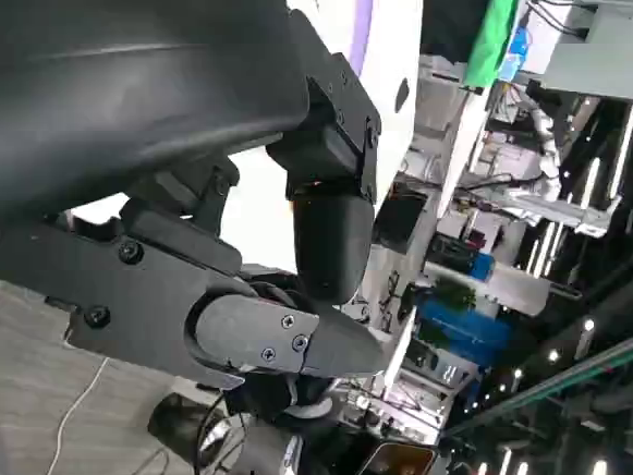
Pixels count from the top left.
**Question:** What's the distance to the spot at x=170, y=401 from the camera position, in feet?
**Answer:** About 6.2 feet

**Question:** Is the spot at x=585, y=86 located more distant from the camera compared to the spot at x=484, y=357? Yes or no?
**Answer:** No

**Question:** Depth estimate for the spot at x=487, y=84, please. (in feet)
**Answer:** About 3.3 feet

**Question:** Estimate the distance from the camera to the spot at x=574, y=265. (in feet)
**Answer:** About 16.2 feet

